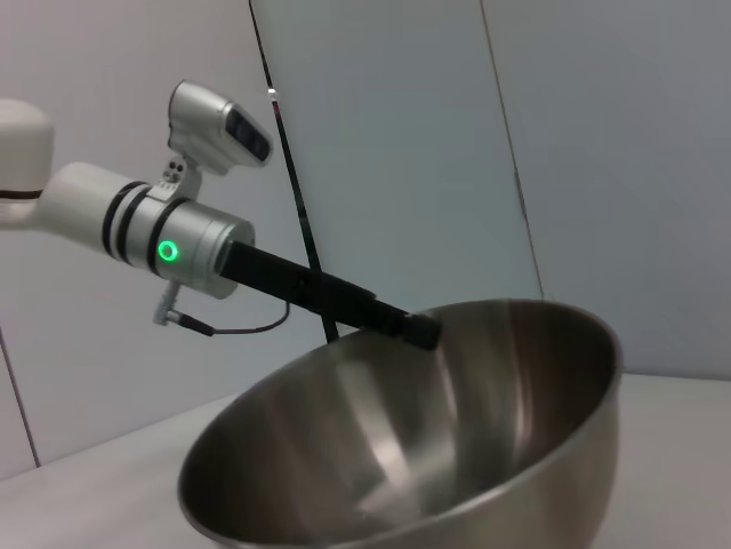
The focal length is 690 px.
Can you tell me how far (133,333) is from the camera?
0.863 m

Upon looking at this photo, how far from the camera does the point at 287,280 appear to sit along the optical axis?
42.2 cm

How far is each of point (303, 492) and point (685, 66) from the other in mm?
416

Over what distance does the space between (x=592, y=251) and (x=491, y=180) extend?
0.434ft

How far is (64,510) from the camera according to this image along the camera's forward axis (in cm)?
62.2

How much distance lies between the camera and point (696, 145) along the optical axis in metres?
0.536

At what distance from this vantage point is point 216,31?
3.118 feet

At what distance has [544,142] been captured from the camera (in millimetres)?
648

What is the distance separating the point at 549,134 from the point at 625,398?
24.5 cm

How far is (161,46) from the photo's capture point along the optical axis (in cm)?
90.2

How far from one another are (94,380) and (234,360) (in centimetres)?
18.0

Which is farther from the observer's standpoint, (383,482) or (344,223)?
(344,223)

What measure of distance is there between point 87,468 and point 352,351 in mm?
444

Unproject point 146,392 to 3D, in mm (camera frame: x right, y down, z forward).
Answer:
(-283, 146, 870)

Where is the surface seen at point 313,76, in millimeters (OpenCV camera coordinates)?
(-78, -263, 912)

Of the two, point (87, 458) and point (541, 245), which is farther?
point (87, 458)

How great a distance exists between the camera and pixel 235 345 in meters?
0.942

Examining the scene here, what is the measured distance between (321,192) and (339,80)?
16.2cm

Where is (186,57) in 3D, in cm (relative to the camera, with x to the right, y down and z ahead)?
(-24.6, -28.9, 92.2)

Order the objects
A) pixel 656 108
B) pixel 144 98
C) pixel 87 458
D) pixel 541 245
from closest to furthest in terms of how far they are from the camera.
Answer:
pixel 656 108 < pixel 541 245 < pixel 87 458 < pixel 144 98

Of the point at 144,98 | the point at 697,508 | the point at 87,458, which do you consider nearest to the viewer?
the point at 697,508

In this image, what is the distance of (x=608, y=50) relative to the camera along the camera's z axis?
0.576 m

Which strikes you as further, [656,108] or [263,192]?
[263,192]
